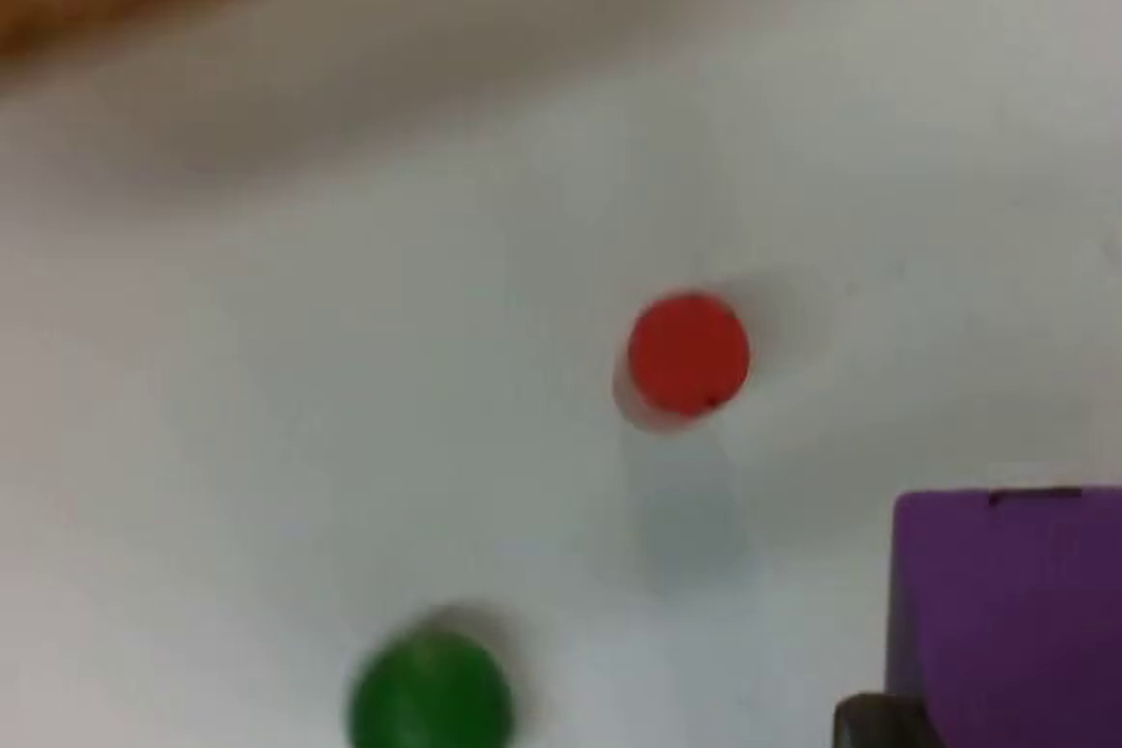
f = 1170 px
### For a viewer looking at a mirror reflection of this photo, which item sits on the right-hand side, the green ball at 427,716 or the red cylinder at 686,352?
(a) the red cylinder
(b) the green ball
b

### Cropping away the lower part of the picture bit by bit, which of the red cylinder at 686,352 or the green ball at 427,716 is the last to remain?
(a) the red cylinder
(b) the green ball
a

### Of the red cylinder at 686,352 or the green ball at 427,716, which would a right-moving sweep hit last?
(a) the red cylinder
(b) the green ball
a

### Suppose you tipped the photo onto its side so its top edge faced right. Which of the red cylinder at 686,352 or the green ball at 427,716 would sit nearer the right edge?
(a) the green ball
(b) the red cylinder
b

